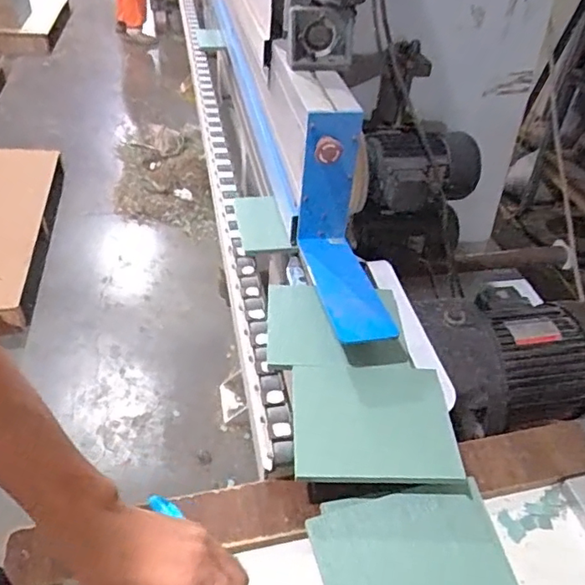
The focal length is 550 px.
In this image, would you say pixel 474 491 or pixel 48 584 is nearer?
pixel 48 584

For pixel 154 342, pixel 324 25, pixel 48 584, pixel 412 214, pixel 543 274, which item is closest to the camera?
pixel 48 584

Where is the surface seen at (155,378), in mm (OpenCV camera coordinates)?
(-450, 282, 1793)

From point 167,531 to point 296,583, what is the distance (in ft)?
0.702

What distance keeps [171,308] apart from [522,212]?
1.669m

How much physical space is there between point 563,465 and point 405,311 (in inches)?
11.20

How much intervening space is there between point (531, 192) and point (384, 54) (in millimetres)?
1823

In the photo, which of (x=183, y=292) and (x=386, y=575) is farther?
(x=183, y=292)

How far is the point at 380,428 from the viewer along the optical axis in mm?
650

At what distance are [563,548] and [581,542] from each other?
0.075 ft

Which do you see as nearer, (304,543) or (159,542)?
(159,542)

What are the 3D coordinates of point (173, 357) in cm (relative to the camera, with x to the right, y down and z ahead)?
(-40.1, 22.0, 184.5)

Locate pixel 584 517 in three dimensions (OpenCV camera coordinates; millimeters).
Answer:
(343, 265, 643)

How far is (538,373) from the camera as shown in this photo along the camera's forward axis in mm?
856

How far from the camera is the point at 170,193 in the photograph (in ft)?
8.126

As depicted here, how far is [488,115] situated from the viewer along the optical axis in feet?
3.805

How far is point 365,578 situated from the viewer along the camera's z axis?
1.865 ft

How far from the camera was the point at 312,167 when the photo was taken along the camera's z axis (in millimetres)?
786

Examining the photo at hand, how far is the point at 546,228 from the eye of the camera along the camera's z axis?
249.9 cm

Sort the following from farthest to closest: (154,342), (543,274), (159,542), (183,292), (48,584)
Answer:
1. (183,292)
2. (154,342)
3. (543,274)
4. (48,584)
5. (159,542)

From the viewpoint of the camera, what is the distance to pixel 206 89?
1.359m

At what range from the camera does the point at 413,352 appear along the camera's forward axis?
73.3 centimetres

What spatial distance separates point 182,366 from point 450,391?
1.257 metres
